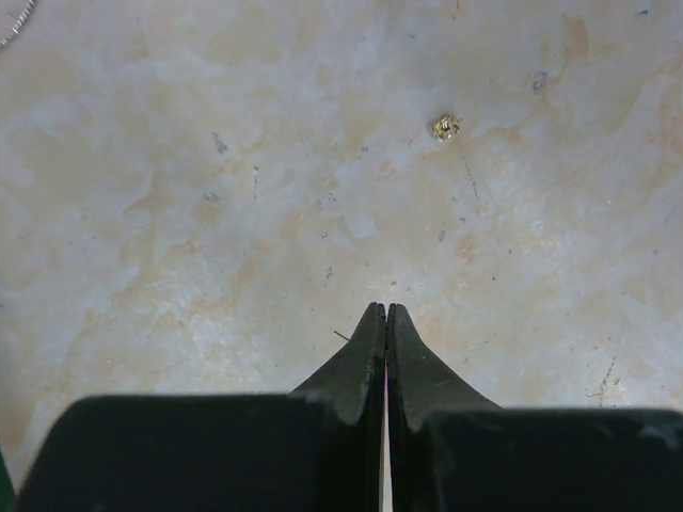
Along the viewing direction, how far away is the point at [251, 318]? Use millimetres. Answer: roughly 244 millimetres
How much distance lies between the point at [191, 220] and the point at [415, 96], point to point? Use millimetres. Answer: roughly 123 millimetres
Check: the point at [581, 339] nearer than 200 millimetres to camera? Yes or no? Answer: no
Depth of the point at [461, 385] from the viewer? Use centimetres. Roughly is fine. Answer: roughly 8 centimetres
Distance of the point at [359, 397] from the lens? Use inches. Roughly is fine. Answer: roughly 3 inches
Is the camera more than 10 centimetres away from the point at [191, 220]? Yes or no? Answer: yes
